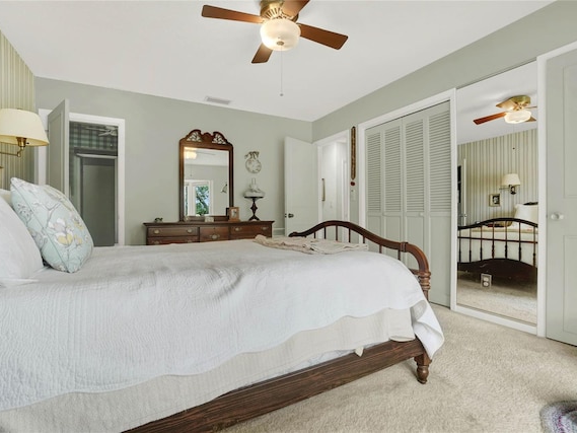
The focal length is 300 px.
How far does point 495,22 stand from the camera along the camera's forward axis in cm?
244

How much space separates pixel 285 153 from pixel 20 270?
13.0 feet

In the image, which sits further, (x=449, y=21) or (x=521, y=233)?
(x=521, y=233)

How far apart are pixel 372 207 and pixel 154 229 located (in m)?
2.75

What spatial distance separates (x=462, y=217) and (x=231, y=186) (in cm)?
325

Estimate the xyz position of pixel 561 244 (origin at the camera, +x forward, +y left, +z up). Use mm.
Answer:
(2135, -2014, -210)

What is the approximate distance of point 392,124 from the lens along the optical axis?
3646 mm

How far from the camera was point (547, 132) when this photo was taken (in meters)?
2.20

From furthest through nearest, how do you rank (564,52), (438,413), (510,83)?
(510,83) → (564,52) → (438,413)

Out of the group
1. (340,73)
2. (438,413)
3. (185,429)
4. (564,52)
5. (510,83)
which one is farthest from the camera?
(340,73)

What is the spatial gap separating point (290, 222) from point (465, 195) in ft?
8.28

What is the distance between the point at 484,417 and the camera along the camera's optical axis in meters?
1.32

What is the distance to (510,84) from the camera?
2.84 meters

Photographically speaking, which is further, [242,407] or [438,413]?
[438,413]

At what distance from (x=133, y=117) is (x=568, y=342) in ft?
16.2

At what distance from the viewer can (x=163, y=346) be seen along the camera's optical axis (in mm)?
944

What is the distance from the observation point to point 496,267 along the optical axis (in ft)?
11.2

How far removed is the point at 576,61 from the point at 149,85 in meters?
4.14

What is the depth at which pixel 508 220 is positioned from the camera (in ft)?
11.2

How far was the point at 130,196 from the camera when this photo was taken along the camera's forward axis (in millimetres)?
3959

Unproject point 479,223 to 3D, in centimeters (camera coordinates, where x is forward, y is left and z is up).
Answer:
(370, -241, -9)

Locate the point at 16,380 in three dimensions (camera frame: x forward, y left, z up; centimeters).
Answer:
(79, 69, -42)

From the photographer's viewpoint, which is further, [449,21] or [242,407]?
[449,21]
